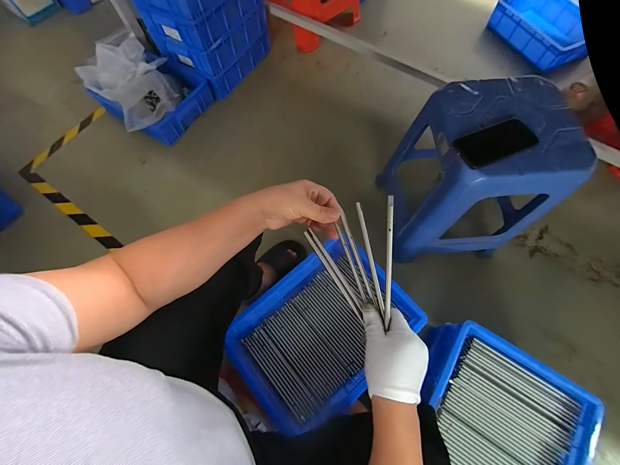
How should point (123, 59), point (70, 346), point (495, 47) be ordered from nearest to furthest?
point (70, 346) → point (123, 59) → point (495, 47)

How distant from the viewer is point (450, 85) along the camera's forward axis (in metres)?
0.612

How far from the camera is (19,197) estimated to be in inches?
46.21

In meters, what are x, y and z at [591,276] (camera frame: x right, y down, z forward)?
(0.963, 0.152, 0.907)

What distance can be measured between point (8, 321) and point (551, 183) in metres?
0.810

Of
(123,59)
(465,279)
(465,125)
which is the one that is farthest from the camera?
(123,59)

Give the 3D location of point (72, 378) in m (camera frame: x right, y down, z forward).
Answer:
(-0.184, 0.113, 0.205)

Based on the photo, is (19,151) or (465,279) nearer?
(465,279)

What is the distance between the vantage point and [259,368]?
2.251 ft

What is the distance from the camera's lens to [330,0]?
117.0cm

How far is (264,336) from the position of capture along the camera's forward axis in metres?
0.708

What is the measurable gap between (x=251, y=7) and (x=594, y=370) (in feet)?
5.742

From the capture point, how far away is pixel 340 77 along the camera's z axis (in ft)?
4.315

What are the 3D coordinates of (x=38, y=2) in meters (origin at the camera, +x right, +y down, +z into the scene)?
(-1.460, -1.235, 1.427)

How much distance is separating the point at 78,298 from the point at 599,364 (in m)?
1.269

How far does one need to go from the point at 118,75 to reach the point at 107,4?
37.07 inches

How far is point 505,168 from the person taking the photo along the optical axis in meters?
0.523

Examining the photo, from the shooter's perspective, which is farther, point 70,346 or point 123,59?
point 123,59

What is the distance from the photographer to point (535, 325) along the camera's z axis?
0.833 meters

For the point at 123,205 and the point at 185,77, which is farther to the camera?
the point at 123,205

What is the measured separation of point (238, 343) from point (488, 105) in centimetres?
83.5

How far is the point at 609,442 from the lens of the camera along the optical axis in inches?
30.70

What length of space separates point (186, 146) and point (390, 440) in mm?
1549
